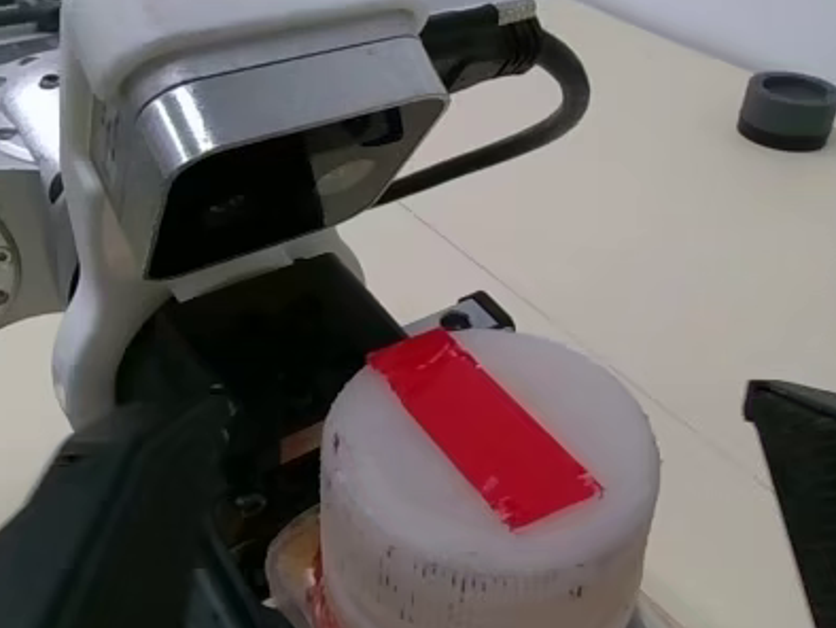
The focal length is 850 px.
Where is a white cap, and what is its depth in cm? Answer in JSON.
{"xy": [486, 612], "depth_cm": 9.5}
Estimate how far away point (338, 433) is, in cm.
11.0
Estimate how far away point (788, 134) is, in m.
0.580
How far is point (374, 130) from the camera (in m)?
0.115
